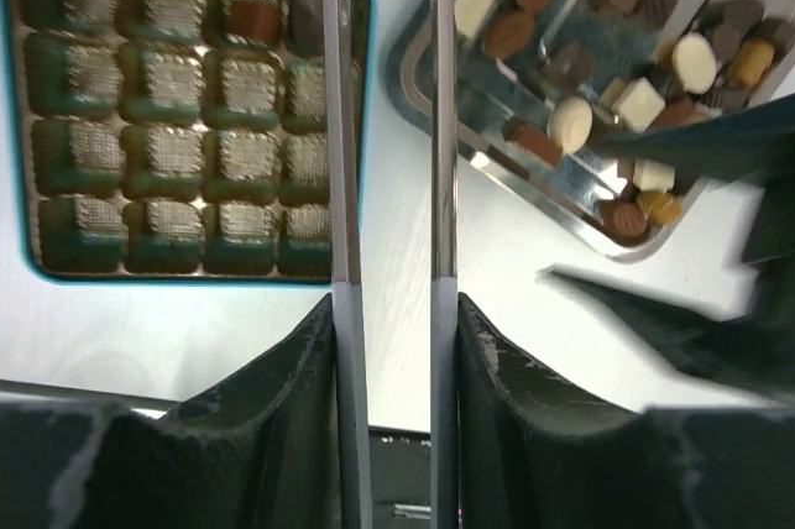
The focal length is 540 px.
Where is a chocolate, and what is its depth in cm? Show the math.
Position in the image: (510, 31)
Edge pixels: (484, 49), (532, 17)
Size in the image = √((532 - 484)² + (49 - 17)²) = 58 px
Physical size ≈ 3.7 cm
Distance from the camera = focal length · physical size / size in the image = 540 · 3.7 / 58 = 34.4 cm
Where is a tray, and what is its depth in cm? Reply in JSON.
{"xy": [171, 111], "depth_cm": 29.5}
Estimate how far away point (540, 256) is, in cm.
41.1
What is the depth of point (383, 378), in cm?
41.4
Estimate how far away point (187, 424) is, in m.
0.062
